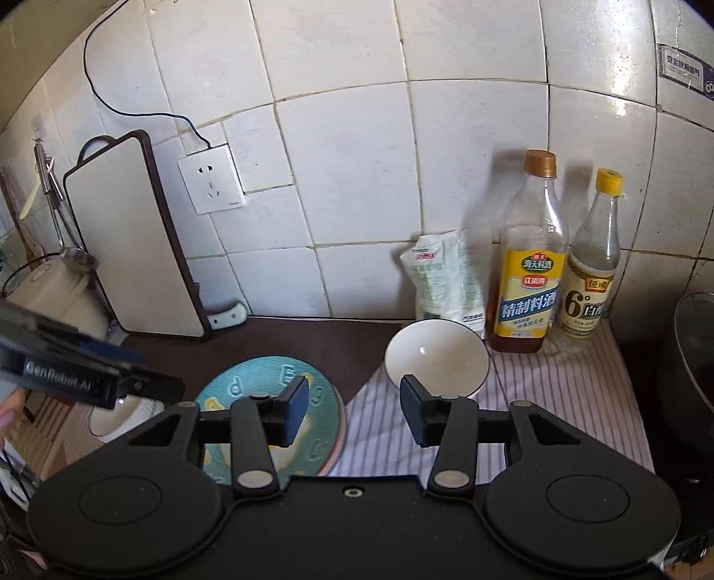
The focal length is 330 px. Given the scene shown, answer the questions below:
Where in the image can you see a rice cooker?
[49,289]

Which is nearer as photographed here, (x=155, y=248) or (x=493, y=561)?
(x=493, y=561)

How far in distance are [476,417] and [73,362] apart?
15.5 centimetres

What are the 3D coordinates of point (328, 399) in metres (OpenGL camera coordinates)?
(-0.027, -0.102, -0.364)

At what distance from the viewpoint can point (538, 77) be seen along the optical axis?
0.240 m

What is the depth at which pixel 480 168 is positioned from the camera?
12.98 inches

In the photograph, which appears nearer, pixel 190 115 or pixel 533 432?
pixel 533 432

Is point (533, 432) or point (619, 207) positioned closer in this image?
point (533, 432)

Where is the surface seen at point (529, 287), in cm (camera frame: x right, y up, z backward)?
(20.1, 2.4, -33.9)

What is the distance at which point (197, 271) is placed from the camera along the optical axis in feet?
1.732

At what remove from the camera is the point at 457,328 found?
388 mm

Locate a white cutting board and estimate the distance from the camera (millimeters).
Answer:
[130,249], 464 millimeters

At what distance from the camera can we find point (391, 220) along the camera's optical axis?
0.402 metres

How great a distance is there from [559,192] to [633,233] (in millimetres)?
135

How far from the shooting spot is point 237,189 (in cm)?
40.5

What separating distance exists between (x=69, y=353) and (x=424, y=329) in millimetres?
361

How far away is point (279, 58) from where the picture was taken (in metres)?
0.282

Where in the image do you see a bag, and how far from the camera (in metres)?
[446, 276], 0.403 metres

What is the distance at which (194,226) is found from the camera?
463 mm

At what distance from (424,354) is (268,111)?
346mm
